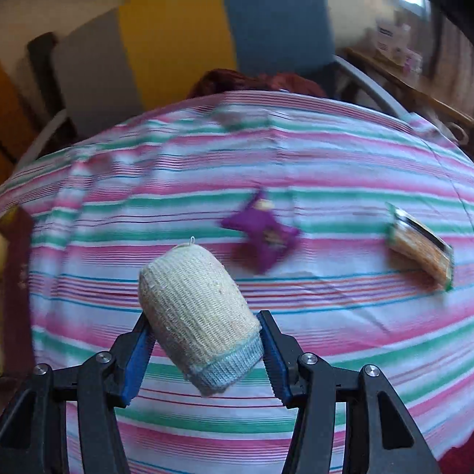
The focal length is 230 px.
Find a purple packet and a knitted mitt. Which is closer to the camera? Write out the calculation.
Purple packet: pixel (261, 237), depth ≈ 18.8 cm
Knitted mitt: pixel (199, 321), depth ≈ 9.3 cm
Depths: 9.3 < 18.8
Closer to the camera: knitted mitt
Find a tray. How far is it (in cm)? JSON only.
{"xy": [21, 255], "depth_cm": 24.3}
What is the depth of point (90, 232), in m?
0.258
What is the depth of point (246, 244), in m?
0.215
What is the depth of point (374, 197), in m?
0.208
